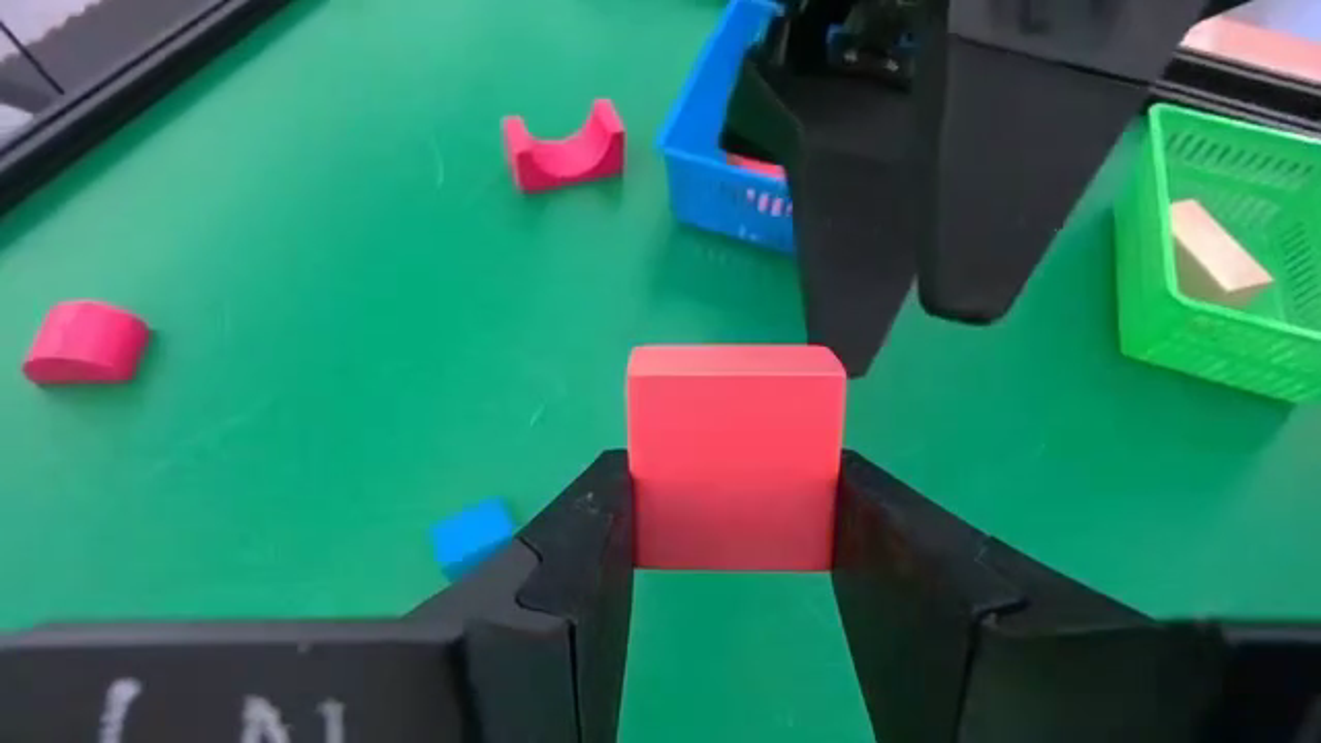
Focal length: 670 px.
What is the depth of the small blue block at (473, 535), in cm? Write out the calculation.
Physical size ≈ 3.2 cm
Endpoints: (433, 556), (511, 517)
Size in pixels = sqrt((511 - 433)^2 + (556 - 517)^2) = 87 px
Distance = focal length * physical size / size in pixels = 670 * 3.2 / 87 = 24.6 cm
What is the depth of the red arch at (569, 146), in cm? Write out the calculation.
Physical size ≈ 6.4 cm
Endpoints: (506, 158), (623, 136)
Size in pixels = sqrt((623 - 506)^2 + (158 - 136)^2) = 119 px
Distance = focal length * physical size / size in pixels = 670 * 6.4 / 119 = 36.0 cm
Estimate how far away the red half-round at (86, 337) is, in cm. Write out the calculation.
Physical size ≈ 3.4 cm
Endpoints: (86, 302), (86, 382)
Size in pixels = 382 - 302 = 80 px
Distance = focal length * physical size / size in pixels = 670 * 3.4 / 80 = 28.5 cm
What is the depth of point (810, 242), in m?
0.143
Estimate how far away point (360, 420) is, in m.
0.289
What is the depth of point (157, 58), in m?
0.380
